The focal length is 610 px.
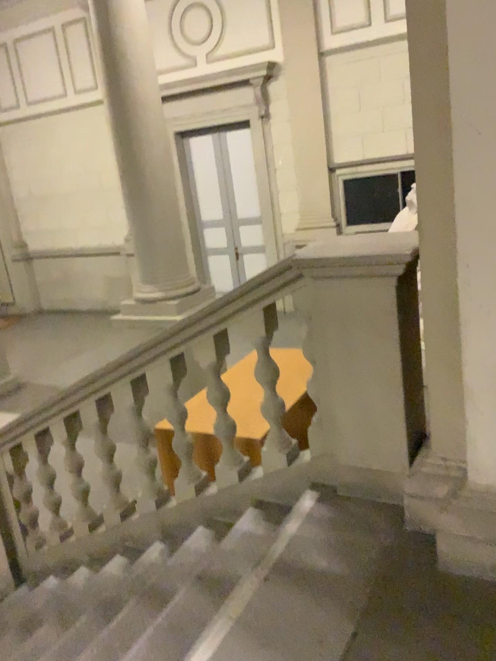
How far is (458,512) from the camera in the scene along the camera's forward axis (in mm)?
2033

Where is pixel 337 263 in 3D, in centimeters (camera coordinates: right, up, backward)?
(33, 25, -224)

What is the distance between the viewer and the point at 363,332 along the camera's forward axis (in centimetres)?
229

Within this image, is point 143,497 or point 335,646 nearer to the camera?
point 335,646

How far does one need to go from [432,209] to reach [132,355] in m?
1.64

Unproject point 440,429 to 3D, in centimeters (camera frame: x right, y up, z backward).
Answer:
(66, -34, -210)

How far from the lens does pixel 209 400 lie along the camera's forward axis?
2.86 meters

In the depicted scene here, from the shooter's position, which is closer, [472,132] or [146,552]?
[472,132]

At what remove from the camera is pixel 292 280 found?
7.90 ft

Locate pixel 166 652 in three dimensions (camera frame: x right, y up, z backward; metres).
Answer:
(-0.28, -1.09, -2.07)

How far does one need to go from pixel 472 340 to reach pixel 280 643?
107 cm

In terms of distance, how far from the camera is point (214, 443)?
3738mm

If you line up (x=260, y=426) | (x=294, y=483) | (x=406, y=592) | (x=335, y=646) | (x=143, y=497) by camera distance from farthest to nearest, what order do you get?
1. (x=260, y=426)
2. (x=143, y=497)
3. (x=294, y=483)
4. (x=406, y=592)
5. (x=335, y=646)

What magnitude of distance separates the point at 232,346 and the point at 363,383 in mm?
637

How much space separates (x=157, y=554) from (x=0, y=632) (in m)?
0.95

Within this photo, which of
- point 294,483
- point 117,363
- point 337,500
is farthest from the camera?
point 117,363

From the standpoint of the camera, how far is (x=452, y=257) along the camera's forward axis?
73.4 inches

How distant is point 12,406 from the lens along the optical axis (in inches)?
169

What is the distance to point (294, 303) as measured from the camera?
2.43 metres

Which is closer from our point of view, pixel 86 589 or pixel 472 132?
pixel 472 132

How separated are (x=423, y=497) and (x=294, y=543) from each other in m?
0.50

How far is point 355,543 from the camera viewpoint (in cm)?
225

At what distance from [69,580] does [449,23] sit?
10.5ft
